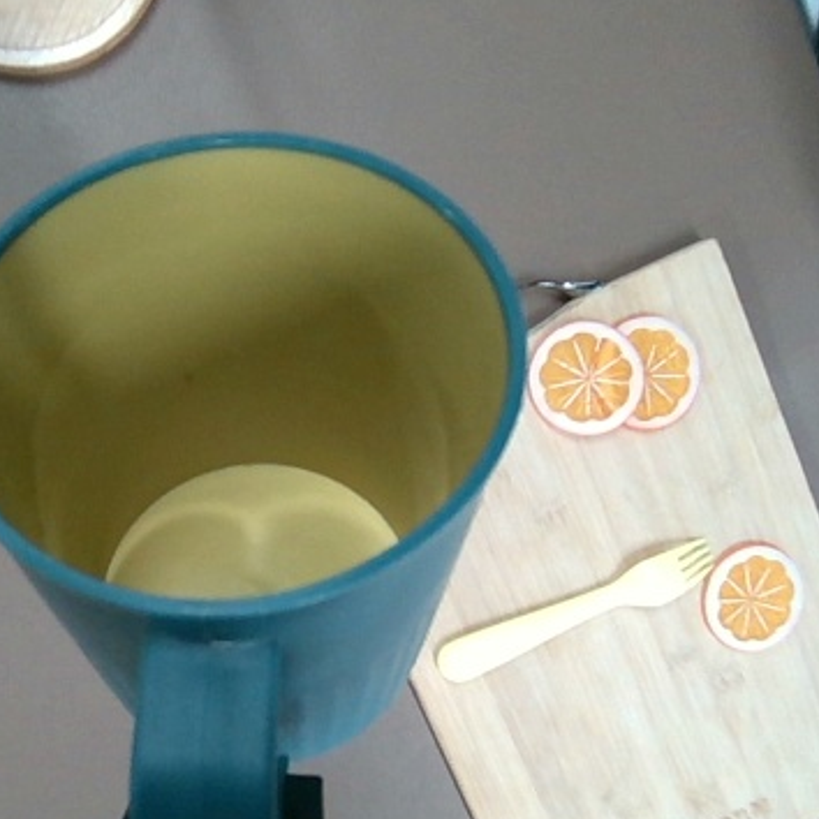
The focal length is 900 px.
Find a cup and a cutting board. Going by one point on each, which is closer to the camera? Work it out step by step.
Cup: pixel (227, 364), depth ~ 18.2 cm
Cutting board: pixel (8, 15), depth ~ 42.0 cm
Depths: 18.2 < 42.0
Closer to the camera: cup
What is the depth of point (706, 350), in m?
0.468
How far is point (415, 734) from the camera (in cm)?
49.5
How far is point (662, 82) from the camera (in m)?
0.464
